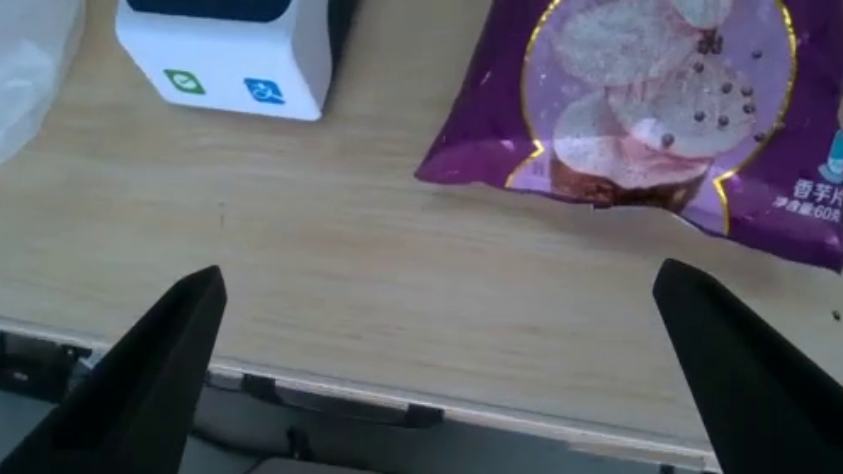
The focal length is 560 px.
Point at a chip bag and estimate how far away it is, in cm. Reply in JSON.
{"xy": [660, 102], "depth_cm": 22.0}
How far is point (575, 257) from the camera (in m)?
0.255
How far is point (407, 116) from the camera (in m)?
0.279
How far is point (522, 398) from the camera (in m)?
0.247
